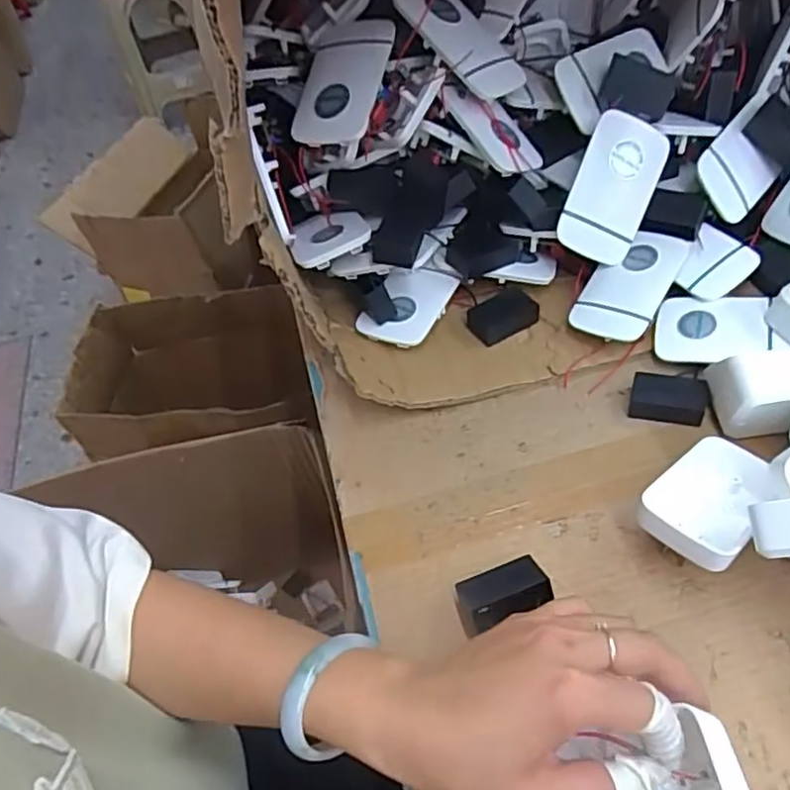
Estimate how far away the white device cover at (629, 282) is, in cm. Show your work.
Edge pixels: (658, 233), (602, 339)
Physical size ≈ 8.9 cm
Size in the image = √((658 - 602)² + (339 - 233)²) = 120 px
Focal length ≈ 650 px
Depth = focal length × physical size / size in the image = 650 × 8.9 / 120 = 48.2 cm
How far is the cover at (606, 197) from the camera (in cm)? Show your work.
Edge pixels: (641, 119), (583, 258)
Physical size ≈ 10.9 cm
Size in the image = √((641 - 583)² + (258 - 119)²) = 151 px
Depth = focal length × physical size / size in the image = 650 × 10.9 / 151 = 46.9 cm
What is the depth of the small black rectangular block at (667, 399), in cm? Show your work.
Edge pixels: (628, 393), (709, 403)
Physical size ≈ 5.6 cm
Size in the image = √((709 - 628)² + (403 - 393)²) = 82 px
Depth = focal length × physical size / size in the image = 650 × 5.6 / 82 = 44.4 cm
